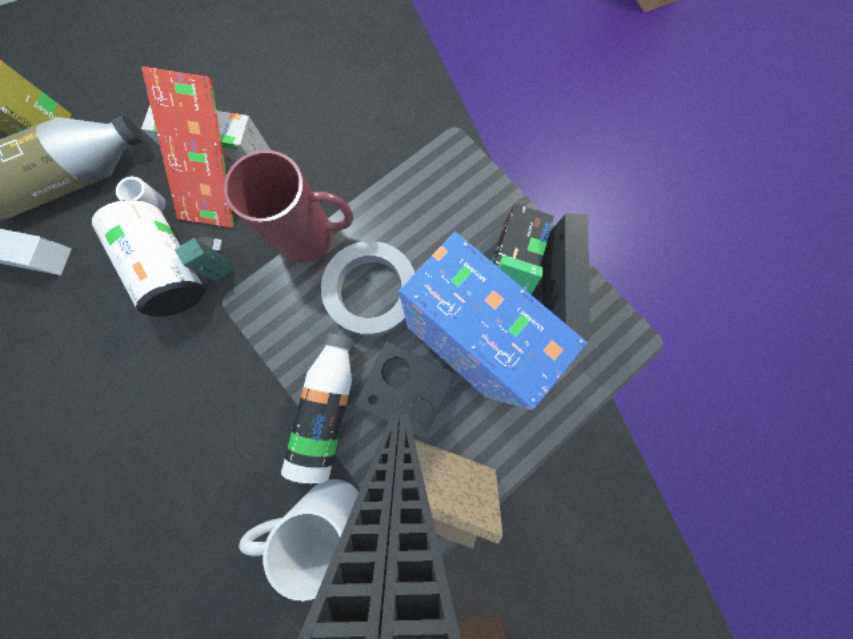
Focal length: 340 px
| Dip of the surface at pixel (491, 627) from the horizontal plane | 90° |
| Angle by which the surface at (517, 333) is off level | 0° |
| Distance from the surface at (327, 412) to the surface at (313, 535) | 143 mm |
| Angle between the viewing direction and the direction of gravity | 10° |
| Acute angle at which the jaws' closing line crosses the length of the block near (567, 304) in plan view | 85° |
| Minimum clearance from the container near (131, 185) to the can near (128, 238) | 12 mm |
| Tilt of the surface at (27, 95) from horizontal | 90° |
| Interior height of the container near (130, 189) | 28 mm |
